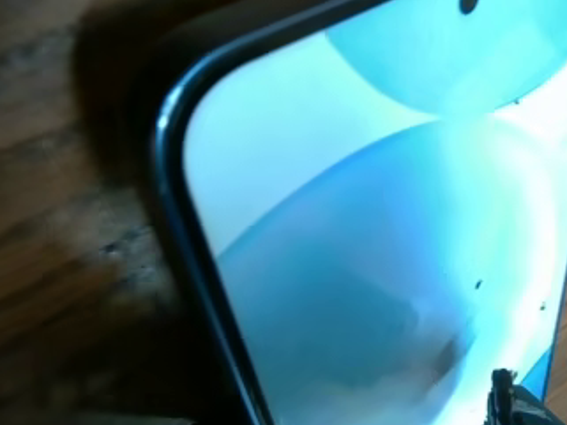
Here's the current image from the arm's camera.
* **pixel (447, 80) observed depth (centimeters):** 6.5
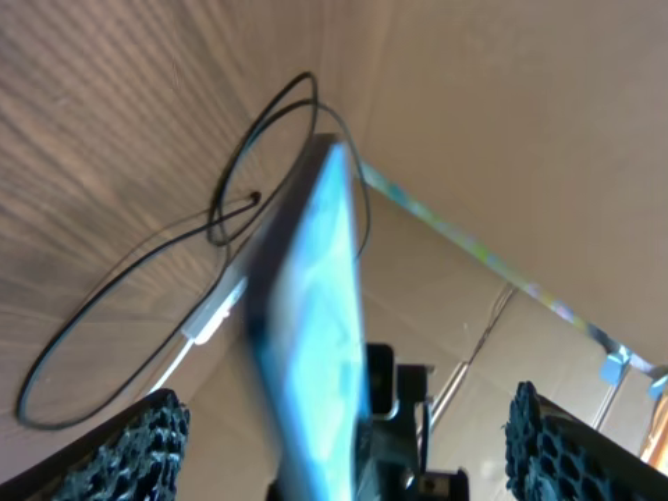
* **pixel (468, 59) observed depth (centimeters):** 54.6
